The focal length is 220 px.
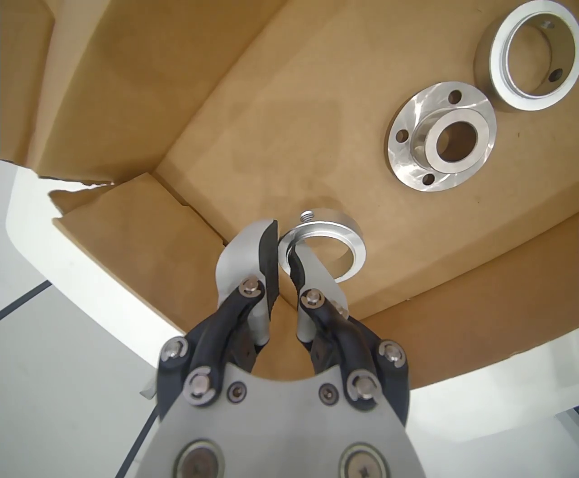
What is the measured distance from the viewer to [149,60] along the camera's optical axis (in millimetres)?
89

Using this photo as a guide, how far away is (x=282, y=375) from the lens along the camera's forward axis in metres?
0.152

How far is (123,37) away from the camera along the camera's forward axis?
76 mm

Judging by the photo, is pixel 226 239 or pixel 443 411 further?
pixel 443 411

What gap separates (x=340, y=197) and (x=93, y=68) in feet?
0.447

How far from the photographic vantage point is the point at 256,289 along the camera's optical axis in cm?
8.2

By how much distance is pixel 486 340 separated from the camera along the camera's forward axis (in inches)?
4.60

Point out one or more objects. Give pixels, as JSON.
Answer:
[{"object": "collar ring", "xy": [323, 245]}]

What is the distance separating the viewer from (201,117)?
0.134 metres

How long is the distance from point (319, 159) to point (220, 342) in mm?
114

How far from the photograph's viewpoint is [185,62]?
0.329 ft

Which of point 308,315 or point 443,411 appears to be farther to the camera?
point 443,411

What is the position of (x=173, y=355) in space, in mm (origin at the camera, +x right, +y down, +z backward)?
(-36, 38, -70)

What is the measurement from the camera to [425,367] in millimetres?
131

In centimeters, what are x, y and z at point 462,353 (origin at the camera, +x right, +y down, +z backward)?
(10.7, 6.6, -12.1)

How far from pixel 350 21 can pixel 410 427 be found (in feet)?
1.322

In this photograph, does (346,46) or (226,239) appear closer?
(346,46)

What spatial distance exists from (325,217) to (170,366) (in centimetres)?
9.0
